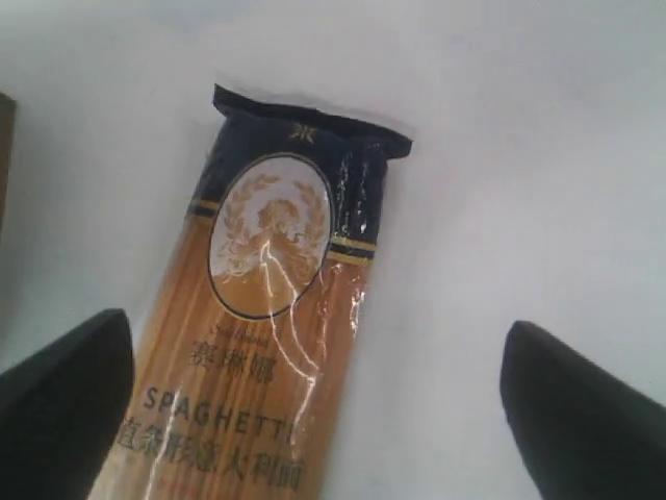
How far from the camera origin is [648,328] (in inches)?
9.17

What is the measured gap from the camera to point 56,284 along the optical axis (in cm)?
25.4

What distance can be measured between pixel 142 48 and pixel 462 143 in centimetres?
19.3

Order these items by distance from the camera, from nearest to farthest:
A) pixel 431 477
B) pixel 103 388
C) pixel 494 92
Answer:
pixel 103 388 → pixel 431 477 → pixel 494 92

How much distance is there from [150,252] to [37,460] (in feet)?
0.657

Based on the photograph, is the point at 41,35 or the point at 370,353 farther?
the point at 41,35

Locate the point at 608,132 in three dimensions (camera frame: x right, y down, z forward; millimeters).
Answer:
(143, -49, 268)

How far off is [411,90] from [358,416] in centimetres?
17.2

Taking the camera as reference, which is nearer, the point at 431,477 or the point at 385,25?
the point at 431,477

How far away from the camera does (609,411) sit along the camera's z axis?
0.080 m

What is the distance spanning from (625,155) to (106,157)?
0.271 meters

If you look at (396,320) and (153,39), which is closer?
(396,320)

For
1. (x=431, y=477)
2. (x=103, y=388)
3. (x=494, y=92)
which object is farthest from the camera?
(x=494, y=92)

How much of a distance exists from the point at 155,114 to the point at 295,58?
0.084 metres

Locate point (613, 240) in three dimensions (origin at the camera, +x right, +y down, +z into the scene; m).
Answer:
(0.135, 0.006, 0.248)

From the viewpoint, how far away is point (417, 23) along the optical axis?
300 mm

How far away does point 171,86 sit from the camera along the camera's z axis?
29.3cm

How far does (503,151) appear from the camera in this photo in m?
0.268

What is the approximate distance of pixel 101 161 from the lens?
10.93 inches

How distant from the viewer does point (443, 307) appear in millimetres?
241

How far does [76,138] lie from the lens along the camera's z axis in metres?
0.284

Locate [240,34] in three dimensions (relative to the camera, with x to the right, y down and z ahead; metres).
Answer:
(-0.053, -0.113, 0.304)

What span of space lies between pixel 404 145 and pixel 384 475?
6.21 inches
